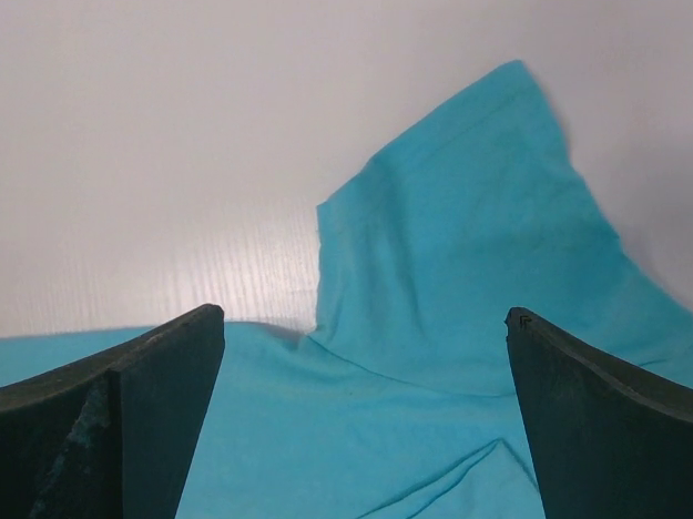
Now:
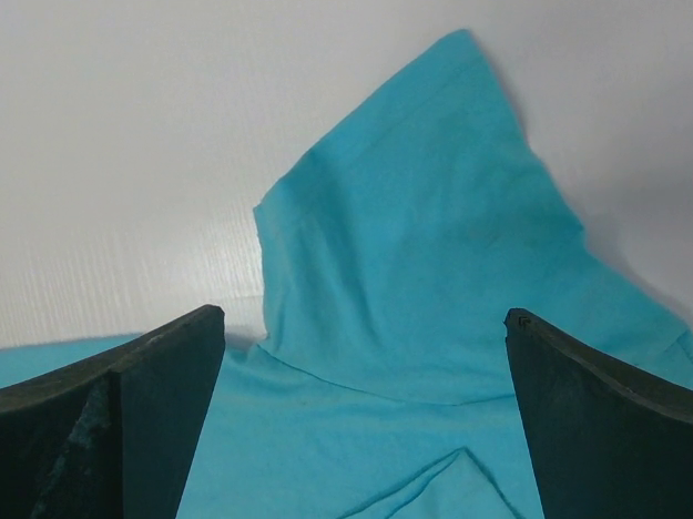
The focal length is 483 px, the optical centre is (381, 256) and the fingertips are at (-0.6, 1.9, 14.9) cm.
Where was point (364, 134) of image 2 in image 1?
[425, 144]
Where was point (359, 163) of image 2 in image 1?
[419, 169]
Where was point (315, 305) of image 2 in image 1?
[371, 298]
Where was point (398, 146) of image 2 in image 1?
[456, 156]
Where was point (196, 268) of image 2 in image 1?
[249, 262]
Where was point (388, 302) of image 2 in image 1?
[437, 298]
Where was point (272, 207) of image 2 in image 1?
[340, 204]
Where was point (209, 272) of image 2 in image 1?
[261, 265]
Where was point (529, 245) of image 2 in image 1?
[568, 250]
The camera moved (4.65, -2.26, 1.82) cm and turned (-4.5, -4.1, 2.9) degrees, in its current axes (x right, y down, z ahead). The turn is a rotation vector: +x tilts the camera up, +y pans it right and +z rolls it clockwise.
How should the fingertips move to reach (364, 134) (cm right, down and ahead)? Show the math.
Match in image 1: (425, 144)
Lens distortion: small
Without the rotation = (425, 144) rotated by (4.5, 4.1, -2.9) degrees = (455, 99)
Parallax in x = 455 − 364 = 91 px
Pixels from centre = 455 − 381 = 74 px
Depth = (focal length × move right − pixels from centre × move ahead) / parallax = (483 × 4.65 − 74 × 1.82) / 91 = (2245.95 − 134.68) / 91 = 2111.27 / 91 = 23.2 cm
Right of the camera = (x − centre x) × depth / focal length = (364 − 381) × 23.2 / 483 = -0.8 cm
Down from the camera = (y − centre y) × depth / focal length = (134 − 256) × 23.2 / 483 = -5.9 cm
Offset = (right, down, depth) − fingertips = (-0.8, -5.9, 23.2) − (-0.6, 1.9, 14.9) = (-0.2, -7.8, 8.3) cm
Between the fingers? no
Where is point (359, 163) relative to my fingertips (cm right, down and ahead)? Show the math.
Match in image 1: (419, 169)
Lens distortion: small
Without the rotation = (419, 169) rotated by (4.5, 4.1, -2.9) degrees = (449, 126)
Parallax in x = 449 − 359 = 90 px
Pixels from centre = 449 − 381 = 68 px
Depth = (focal length × move right − pixels from centre × move ahead) / parallax = (483 × 4.65 − 68 × 1.82) / 90 = (2245.95 − 123.76) / 90 = 2122.19 / 90 = 23.6 cm
Right of the camera = (x − centre x) × depth / focal length = (359 − 381) × 23.6 / 483 = -1.1 cm
Down from the camera = (y − centre y) × depth / focal length = (163 − 256) × 23.6 / 483 = -4.5 cm
Offset = (right, down, depth) − fingertips = (-1.1, -4.5, 23.6) − (-0.6, 1.9, 14.9) = (-0.5, -6.4, 8.7) cm
Between the fingers? no
